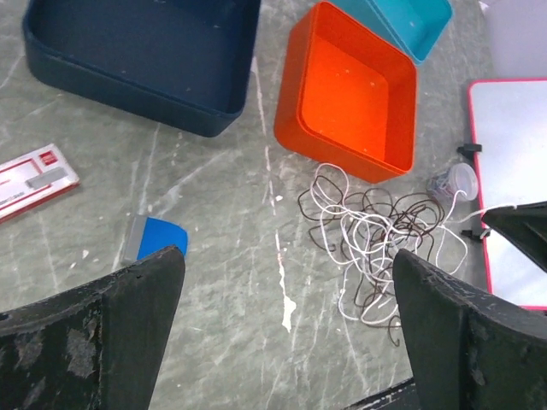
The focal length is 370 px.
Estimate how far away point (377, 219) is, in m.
0.52
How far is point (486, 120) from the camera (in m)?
0.67
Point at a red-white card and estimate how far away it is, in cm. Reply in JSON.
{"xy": [16, 184], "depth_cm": 28.5}
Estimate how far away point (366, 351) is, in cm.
46.8
